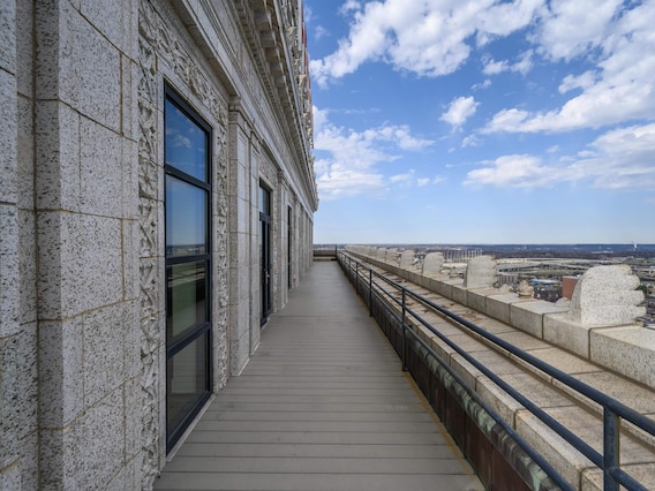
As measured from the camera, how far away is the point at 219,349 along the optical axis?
3.98 m

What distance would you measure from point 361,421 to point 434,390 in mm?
841

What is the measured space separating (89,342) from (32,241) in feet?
1.85

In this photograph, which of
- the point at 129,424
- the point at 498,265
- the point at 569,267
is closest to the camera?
the point at 129,424

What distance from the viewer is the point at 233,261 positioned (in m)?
4.37

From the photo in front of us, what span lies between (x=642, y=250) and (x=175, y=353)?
21.4 feet

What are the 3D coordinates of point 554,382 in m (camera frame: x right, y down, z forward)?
(1.65, 1.00, 2.40)

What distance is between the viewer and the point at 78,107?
1.62 metres

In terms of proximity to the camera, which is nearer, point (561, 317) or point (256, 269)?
point (561, 317)

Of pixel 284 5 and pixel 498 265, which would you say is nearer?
pixel 498 265

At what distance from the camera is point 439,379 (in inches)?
127

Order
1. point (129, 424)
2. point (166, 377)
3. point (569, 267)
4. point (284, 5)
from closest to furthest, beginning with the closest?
point (129, 424), point (166, 377), point (569, 267), point (284, 5)

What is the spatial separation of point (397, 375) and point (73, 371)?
3.77 metres

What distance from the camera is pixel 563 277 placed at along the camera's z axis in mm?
3484

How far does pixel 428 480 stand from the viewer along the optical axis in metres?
2.53

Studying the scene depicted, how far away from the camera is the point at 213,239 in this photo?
12.4 feet

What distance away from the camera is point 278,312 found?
8280 mm

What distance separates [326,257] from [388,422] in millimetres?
31936

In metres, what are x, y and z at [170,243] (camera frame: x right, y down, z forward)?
(-1.40, -0.02, 2.92)

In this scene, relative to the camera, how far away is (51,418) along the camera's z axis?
1.49 metres

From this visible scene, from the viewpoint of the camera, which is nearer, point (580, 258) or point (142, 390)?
point (142, 390)

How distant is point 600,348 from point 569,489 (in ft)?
5.02

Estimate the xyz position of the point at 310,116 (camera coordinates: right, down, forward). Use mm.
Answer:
(-899, -6820, 17405)
